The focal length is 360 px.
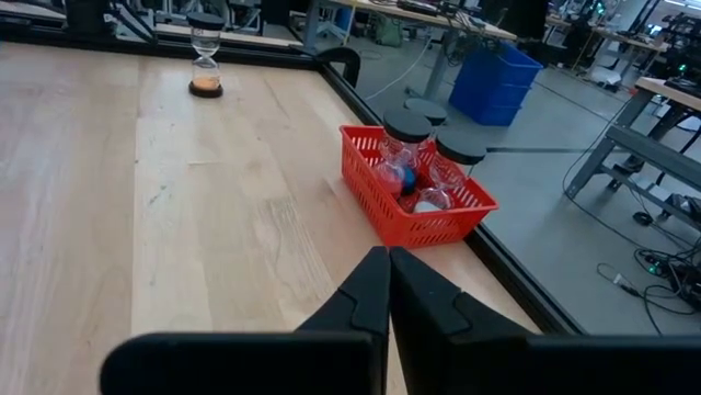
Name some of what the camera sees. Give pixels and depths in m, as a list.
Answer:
- red tray [423, 218]: 0.306 m

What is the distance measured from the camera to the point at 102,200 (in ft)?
0.984

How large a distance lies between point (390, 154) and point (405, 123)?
3.6 cm

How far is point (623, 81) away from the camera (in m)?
4.936

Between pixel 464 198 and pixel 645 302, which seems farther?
pixel 645 302

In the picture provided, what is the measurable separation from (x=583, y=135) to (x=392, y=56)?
6.990 ft

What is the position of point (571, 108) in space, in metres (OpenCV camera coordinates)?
(2.557, -1.076, 4.138)

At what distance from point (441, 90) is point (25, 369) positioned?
352.8cm

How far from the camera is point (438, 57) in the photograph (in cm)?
276.9

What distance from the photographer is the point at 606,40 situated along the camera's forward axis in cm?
485.5

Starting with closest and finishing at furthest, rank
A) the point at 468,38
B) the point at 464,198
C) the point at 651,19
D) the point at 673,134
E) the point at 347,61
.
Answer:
the point at 464,198 → the point at 347,61 → the point at 673,134 → the point at 468,38 → the point at 651,19

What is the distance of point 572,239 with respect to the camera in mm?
1942

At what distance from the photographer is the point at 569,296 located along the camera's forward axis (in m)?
1.562

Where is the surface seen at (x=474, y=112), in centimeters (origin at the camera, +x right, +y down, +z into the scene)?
(104.4, -74.6, 302.9)

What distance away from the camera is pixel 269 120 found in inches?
19.08

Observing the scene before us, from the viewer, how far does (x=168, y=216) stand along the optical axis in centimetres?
30.3

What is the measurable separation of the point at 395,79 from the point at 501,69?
3.184 feet

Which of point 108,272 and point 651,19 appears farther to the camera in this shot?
point 651,19
